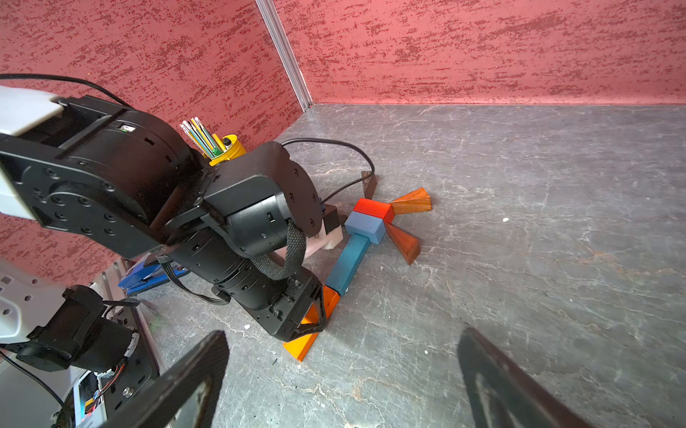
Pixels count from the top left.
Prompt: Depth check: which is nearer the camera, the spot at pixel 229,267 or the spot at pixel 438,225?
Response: spot at pixel 229,267

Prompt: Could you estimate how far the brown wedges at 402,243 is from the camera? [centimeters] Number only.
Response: 33.1

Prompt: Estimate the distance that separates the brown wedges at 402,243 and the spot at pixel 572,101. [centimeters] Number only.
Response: 44.3

